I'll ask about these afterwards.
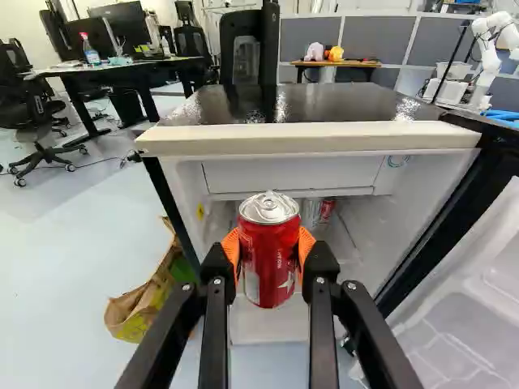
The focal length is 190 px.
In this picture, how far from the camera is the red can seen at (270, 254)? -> Around 162 mm.
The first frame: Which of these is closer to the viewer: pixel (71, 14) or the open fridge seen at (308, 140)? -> The open fridge seen at (308, 140).
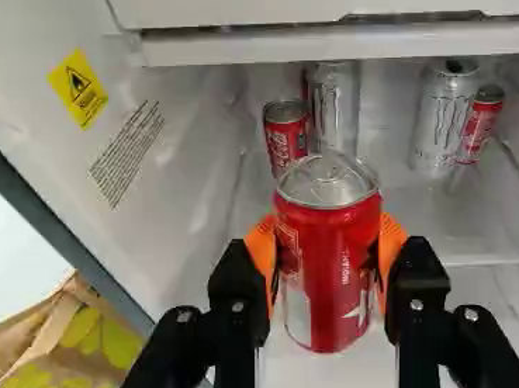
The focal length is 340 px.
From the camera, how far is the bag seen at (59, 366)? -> Around 540 mm.
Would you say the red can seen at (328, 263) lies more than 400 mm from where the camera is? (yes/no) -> No.
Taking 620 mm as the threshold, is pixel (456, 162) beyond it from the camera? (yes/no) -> No.
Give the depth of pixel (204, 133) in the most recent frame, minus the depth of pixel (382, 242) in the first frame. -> -107 mm.
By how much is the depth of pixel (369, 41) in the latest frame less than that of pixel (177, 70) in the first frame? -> 1615 mm.
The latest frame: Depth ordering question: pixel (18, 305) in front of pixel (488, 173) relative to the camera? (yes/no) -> No.
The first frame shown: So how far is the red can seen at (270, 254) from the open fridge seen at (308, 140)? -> Around 148 mm.
